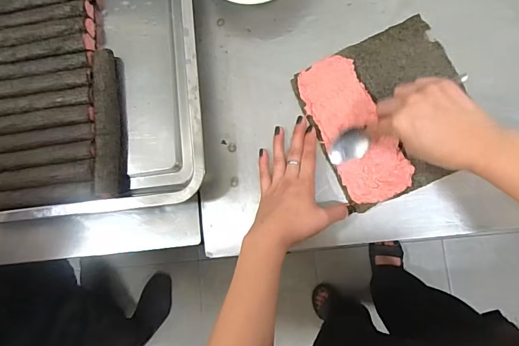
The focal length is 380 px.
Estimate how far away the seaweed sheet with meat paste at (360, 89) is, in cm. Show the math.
Edge pixels: (360, 41), (430, 184)
Actual size ≈ 19.6 cm
Size in the image = sqrt((430 - 360)^2 + (184 - 41)^2) = 159 px
Depth = focal length * actual size / size in the image = 380 * 19.6 / 159 = 46.8 cm
